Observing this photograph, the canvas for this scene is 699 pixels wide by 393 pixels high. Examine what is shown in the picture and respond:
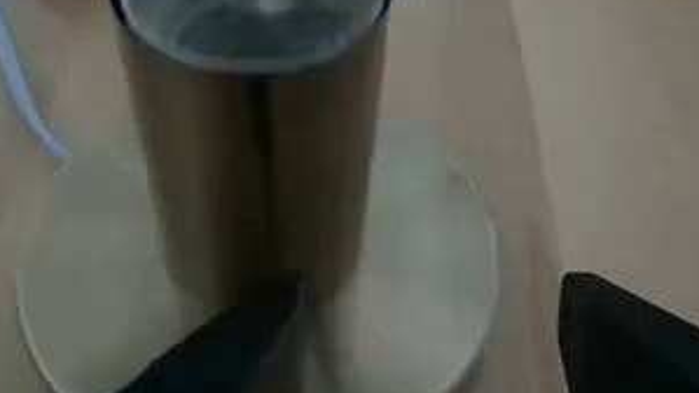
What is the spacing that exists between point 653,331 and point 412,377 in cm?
6.7

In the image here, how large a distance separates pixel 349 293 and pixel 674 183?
0.091 metres

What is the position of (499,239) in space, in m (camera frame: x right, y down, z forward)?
(0.034, 0.010, 0.174)

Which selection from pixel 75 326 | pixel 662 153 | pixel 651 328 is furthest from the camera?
pixel 662 153

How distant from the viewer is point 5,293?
0.518 feet

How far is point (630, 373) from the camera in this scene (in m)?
0.083

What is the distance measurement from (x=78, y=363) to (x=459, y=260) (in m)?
0.078

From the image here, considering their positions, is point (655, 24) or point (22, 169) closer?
point (22, 169)

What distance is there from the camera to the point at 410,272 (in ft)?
0.522

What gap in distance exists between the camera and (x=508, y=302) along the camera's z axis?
0.536 feet

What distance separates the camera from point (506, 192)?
0.183 meters

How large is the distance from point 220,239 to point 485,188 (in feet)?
0.290

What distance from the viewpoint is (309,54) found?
3.50 inches

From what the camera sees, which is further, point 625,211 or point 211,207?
point 625,211

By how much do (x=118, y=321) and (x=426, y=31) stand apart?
0.125m

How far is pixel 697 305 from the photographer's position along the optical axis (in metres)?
0.165

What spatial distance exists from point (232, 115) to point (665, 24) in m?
0.185

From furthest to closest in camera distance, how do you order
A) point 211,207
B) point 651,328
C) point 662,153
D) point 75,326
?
point 662,153 → point 75,326 → point 211,207 → point 651,328

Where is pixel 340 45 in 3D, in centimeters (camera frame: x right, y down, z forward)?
(-0.1, -1.8, 9.1)

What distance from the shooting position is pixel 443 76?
21.0 cm

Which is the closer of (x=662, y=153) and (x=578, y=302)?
(x=578, y=302)

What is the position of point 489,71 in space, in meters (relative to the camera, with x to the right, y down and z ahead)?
(0.040, -0.035, 0.213)

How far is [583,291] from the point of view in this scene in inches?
3.85
